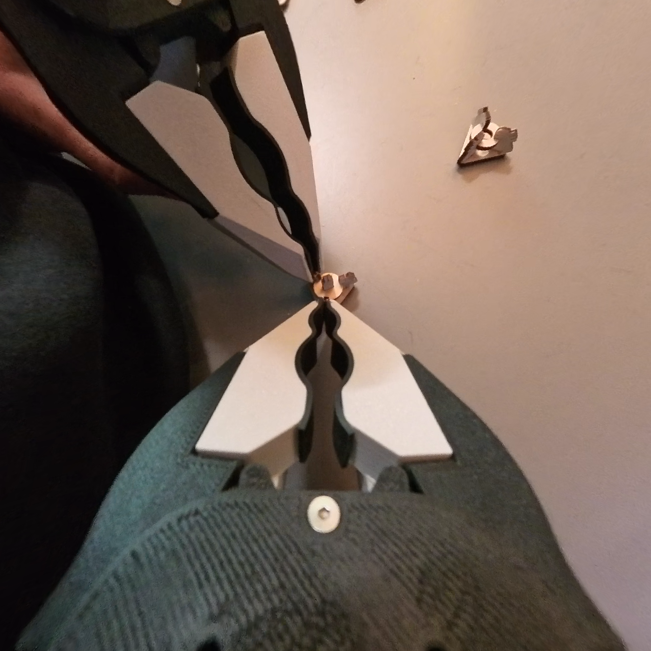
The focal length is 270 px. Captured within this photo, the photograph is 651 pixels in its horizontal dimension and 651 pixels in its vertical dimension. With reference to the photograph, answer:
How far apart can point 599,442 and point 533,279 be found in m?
0.093

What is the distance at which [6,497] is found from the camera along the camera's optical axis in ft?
0.293

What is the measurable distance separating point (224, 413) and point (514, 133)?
21.2 centimetres

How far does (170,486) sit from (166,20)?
133 millimetres

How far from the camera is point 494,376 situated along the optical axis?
0.156m

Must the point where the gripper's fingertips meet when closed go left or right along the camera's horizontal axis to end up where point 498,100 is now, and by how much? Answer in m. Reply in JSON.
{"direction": "right", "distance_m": 0.115}

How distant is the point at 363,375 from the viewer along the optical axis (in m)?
0.086

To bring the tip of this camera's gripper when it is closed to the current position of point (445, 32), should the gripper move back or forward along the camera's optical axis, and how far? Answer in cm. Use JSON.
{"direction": "forward", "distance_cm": 4.1}

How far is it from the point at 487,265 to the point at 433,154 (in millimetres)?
83

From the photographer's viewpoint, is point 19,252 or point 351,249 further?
point 351,249

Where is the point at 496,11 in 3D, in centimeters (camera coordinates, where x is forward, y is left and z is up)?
(19.1, -12.0, 22.0)

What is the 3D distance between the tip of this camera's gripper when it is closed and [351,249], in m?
0.047

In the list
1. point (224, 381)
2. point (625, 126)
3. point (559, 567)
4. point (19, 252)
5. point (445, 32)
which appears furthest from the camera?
point (445, 32)

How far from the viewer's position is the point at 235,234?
0.119m

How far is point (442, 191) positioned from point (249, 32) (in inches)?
5.11

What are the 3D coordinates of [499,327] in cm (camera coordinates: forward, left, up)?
(16.0, -10.2, -0.1)

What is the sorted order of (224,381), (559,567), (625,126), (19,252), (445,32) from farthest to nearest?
(445,32) > (625,126) > (19,252) > (224,381) > (559,567)

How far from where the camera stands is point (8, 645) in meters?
0.087

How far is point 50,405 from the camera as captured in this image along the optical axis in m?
0.103

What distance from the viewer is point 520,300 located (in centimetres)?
16.0

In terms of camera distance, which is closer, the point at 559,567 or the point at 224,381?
the point at 559,567

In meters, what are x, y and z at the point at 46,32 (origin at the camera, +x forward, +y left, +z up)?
(0.071, 0.073, 0.077)

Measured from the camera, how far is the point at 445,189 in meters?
0.177

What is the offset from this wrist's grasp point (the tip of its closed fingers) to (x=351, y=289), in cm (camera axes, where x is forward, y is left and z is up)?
(1.9, -1.6, 0.8)

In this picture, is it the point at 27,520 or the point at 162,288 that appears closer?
the point at 27,520

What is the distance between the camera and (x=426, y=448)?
65 mm

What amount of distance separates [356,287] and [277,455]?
125 millimetres
